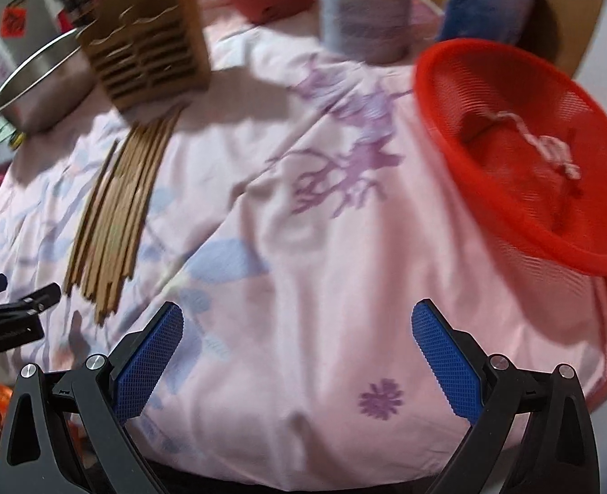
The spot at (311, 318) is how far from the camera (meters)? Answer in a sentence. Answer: It's 0.177 m away.
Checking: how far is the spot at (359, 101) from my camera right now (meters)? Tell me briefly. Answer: Depth: 0.261 m.
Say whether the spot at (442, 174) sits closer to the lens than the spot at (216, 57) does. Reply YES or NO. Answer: YES.
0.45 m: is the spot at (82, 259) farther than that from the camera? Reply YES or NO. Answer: NO.
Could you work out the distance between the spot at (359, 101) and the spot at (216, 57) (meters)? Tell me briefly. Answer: 0.229 m or so.
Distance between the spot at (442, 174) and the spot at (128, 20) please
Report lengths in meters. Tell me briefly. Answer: ~0.361 m
